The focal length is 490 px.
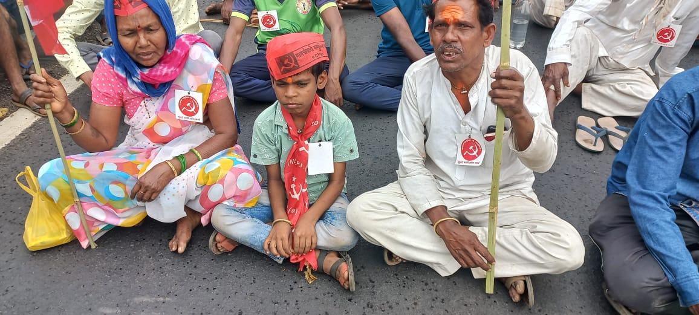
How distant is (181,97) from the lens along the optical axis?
93.6 inches

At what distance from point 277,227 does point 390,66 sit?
186 cm

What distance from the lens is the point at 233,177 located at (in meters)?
2.34

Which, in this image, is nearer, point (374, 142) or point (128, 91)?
point (128, 91)

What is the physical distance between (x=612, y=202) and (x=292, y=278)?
1.48m

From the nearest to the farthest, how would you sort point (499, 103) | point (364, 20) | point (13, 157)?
point (499, 103), point (13, 157), point (364, 20)

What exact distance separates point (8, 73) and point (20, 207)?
4.79ft

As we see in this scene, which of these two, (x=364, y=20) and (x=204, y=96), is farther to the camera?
(x=364, y=20)

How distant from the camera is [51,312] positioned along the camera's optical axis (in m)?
2.10

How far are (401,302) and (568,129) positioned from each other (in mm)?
1985

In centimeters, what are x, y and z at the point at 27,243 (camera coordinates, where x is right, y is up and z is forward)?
(-154, -41, 235)

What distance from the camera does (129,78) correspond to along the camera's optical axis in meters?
2.33

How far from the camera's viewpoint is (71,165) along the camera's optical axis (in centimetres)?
228

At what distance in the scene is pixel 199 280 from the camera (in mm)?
2246

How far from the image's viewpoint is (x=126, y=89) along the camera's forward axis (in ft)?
7.75

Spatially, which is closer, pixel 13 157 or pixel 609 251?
pixel 609 251

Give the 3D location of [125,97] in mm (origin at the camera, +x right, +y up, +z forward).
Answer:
(-1087, 294, 2377)

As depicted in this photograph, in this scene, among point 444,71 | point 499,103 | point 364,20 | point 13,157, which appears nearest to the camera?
point 499,103

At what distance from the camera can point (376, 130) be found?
11.2ft

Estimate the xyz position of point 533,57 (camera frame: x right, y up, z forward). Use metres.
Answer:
(1.65, 0.90, 4.40)

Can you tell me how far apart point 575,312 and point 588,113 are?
1.93 meters

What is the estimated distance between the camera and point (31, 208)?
2.33 metres

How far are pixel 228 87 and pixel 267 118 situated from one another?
1.26 feet
